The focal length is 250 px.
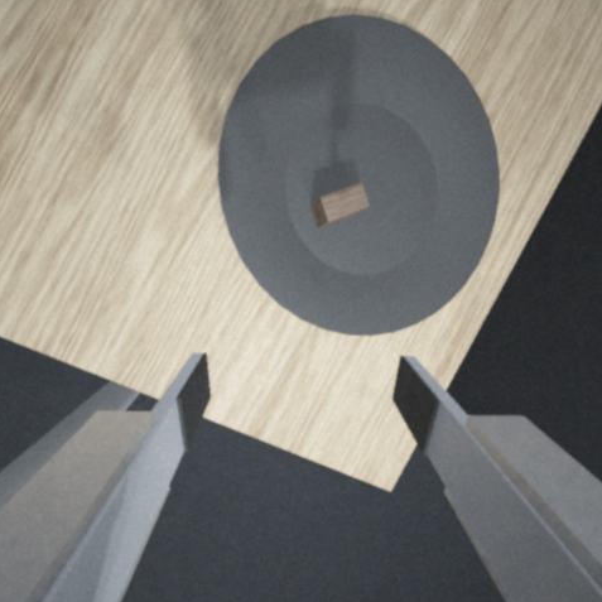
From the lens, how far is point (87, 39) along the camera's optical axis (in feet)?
0.574

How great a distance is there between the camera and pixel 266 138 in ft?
0.666

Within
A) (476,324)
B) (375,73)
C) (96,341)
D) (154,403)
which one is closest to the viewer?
(96,341)

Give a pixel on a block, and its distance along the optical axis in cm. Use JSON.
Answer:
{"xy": [340, 205], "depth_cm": 20.2}

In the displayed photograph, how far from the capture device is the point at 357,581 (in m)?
1.148

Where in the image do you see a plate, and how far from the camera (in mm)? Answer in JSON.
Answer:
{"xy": [371, 134], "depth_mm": 232}

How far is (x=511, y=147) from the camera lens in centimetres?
27.7

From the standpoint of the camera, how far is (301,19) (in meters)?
0.211

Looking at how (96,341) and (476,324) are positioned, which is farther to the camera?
(476,324)

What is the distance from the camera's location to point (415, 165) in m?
0.247

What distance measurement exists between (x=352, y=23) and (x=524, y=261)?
67.0 cm

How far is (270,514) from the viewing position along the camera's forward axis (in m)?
1.007

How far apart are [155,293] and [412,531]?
1593 millimetres

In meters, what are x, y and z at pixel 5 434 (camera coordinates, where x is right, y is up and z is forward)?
(-0.943, -0.423, 0.748)

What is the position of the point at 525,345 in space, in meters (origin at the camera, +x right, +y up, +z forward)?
(0.459, -0.090, 0.546)

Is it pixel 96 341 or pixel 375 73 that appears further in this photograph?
pixel 375 73

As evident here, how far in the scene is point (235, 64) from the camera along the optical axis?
20.1 centimetres

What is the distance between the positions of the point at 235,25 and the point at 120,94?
0.106 meters

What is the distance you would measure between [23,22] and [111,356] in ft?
0.805
